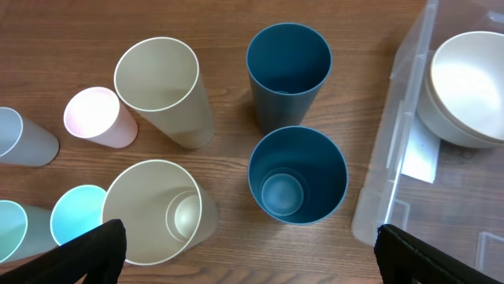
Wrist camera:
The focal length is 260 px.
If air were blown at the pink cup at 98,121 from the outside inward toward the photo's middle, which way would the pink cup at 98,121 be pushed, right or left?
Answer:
right
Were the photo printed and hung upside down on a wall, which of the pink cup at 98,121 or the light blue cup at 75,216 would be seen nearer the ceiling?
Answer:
the light blue cup
